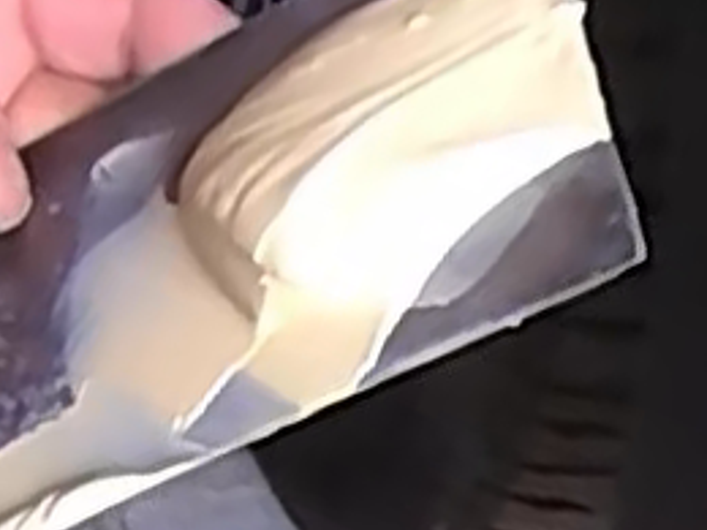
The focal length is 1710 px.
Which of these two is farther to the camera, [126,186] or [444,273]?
[126,186]

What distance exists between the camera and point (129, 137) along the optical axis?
0.27 meters

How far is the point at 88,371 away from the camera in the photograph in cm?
25.2

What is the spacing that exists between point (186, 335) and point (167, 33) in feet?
0.19

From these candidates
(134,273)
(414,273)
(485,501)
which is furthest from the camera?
(485,501)

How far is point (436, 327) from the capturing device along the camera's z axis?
23.3cm

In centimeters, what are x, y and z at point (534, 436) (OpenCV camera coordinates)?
(4.9, 4.7, 47.0)

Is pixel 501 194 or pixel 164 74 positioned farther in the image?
pixel 164 74

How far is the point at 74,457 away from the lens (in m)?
0.24

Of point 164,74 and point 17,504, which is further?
point 164,74

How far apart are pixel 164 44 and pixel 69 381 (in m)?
0.06

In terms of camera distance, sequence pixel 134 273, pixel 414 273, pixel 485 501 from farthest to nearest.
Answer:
pixel 485 501 → pixel 134 273 → pixel 414 273

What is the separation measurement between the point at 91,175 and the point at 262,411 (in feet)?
0.19

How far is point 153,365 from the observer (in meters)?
0.25

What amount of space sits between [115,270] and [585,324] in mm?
201

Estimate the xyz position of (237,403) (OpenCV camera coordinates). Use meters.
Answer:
(-0.016, 0.019, 0.238)

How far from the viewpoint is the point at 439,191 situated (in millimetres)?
235

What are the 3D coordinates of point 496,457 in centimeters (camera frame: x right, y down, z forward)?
(4.0, 5.4, 48.5)

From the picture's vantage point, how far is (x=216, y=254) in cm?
24.4

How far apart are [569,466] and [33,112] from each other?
23.4cm

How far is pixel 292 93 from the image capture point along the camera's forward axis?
0.25m

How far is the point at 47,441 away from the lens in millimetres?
249

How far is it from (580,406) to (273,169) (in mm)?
233
